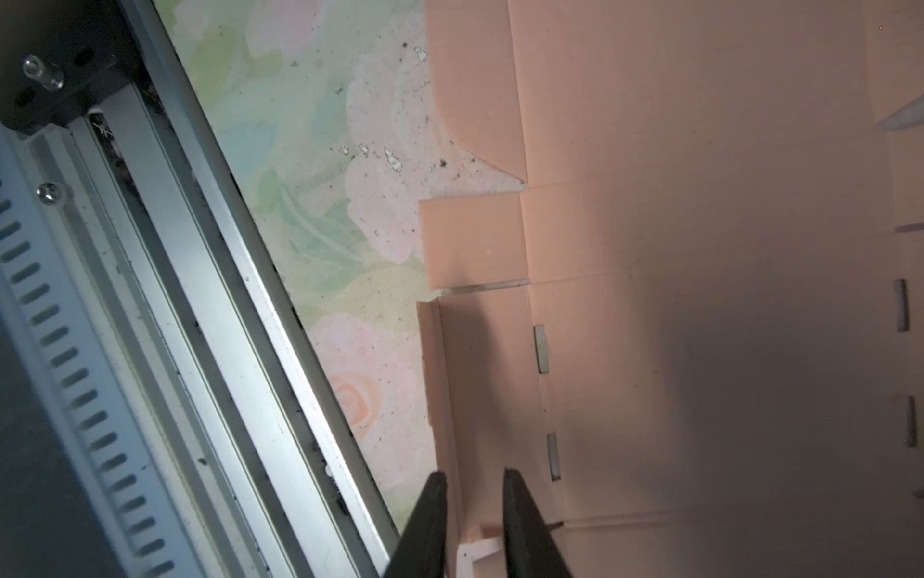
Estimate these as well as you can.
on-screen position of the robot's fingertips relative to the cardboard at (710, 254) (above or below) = below
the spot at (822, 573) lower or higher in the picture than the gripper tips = lower
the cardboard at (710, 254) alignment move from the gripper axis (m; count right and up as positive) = (0.10, 0.04)
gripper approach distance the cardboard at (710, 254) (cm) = 7
